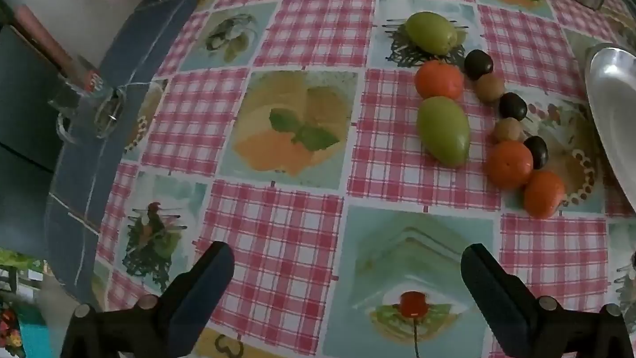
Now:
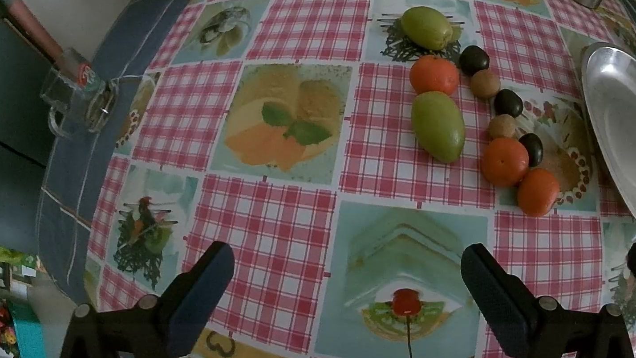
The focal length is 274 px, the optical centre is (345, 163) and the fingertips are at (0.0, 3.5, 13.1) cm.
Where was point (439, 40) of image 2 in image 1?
[443, 45]
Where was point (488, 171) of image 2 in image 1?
[493, 175]
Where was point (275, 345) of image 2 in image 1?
[283, 348]
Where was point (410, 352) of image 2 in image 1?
[416, 354]
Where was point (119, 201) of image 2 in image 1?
[128, 206]
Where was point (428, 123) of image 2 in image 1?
[434, 128]
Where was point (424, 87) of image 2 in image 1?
[429, 92]
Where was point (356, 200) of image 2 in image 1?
[363, 205]
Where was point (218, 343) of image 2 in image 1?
[227, 346]
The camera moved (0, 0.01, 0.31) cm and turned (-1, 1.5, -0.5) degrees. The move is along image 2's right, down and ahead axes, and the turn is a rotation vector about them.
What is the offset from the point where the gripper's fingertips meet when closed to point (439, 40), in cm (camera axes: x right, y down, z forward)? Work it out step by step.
Same point in image 1: (443, 45)
Lens distortion: too large to triangulate
Estimated depth ≈ 21.5 cm
Right of the camera ≈ 8.3 cm
Down from the camera ≈ -10.8 cm
Offset = (right, down, depth) - fingertips = (8.3, -10.8, 21.5) - (0.0, 3.5, 13.1) = (8.3, -14.3, 8.4) cm
Would the fingertips close on that exact spot? no
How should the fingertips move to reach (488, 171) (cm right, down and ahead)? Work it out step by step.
Same point in image 1: (493, 175)
Lens distortion: too large to triangulate
Estimated depth ≈ 17.9 cm
Right of the camera ≈ 10.3 cm
Down from the camera ≈ 0.6 cm
Offset = (right, down, depth) - fingertips = (10.3, 0.6, 17.9) - (0.0, 3.5, 13.1) = (10.3, -2.9, 4.8) cm
Would the fingertips close on that exact spot? no
